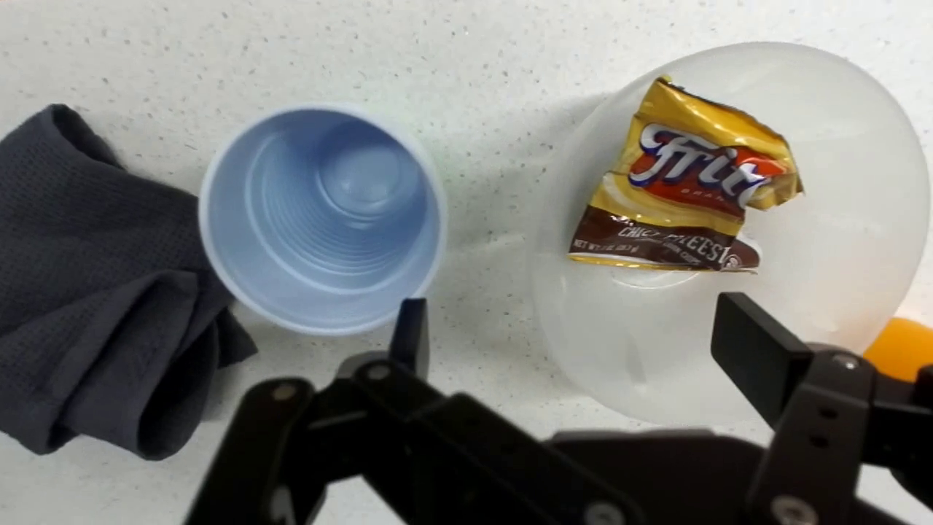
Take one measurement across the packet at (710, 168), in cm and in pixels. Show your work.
True size: about 9.9 cm
Edge pixels: (659, 268), (740, 110)
Size in pixels = sqrt((740 - 659)^2 + (268 - 110)^2) = 178 px
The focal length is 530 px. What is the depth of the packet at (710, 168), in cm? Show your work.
Distance from the camera = focal length * true size / size in pixels = 530 * 9.9 / 178 = 29.5 cm
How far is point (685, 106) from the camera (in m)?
0.251
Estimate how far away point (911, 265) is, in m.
0.301
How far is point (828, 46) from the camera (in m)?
0.317
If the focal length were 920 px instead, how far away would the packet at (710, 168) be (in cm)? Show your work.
Distance from the camera = focal length * true size / size in pixels = 920 * 9.9 / 178 = 51.2 cm
